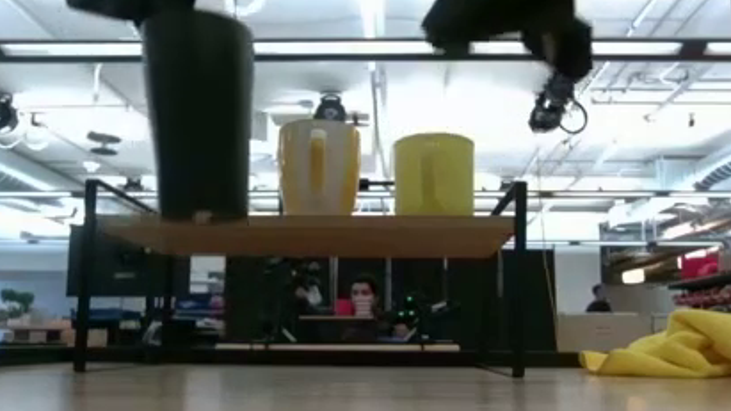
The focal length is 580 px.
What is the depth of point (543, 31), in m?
0.333
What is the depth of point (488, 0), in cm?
30.5
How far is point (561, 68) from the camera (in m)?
0.395
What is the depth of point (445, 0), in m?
0.313
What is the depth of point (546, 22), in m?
0.328
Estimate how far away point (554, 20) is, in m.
0.329
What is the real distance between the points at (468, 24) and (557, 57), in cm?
9.8
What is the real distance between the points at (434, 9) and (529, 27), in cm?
5.6
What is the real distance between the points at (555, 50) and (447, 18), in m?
0.114
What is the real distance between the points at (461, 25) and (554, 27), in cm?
5.4
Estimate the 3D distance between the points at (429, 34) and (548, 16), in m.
0.070
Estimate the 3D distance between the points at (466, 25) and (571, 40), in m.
0.092
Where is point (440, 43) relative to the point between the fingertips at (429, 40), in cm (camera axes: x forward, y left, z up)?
0.3, -0.6, -0.1
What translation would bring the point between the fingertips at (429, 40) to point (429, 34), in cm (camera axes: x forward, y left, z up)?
-0.9, 0.1, -0.1
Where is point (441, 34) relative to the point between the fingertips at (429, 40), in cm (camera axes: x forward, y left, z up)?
-0.8, -0.6, 0.0
